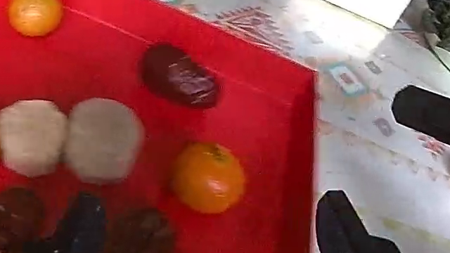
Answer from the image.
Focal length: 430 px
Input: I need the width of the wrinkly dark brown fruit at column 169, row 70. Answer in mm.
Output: Approx. 26 mm.
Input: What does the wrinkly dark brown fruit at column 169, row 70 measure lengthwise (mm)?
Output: Approx. 50 mm.
